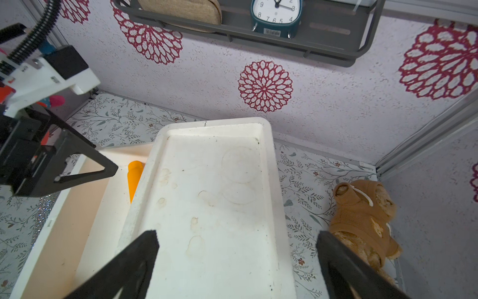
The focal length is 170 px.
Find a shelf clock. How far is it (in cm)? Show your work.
Pixel: (275, 15)
Opposite edges: (251, 19), (300, 19)
Span in pixels = 300 - 251 = 49 px
Physical span ~ 8.0 cm
Depth = focal length * physical span / span in pixels = 170 * 8.0 / 49 = 27.8 cm
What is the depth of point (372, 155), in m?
0.58
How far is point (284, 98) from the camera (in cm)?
52.3
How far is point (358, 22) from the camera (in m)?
0.30
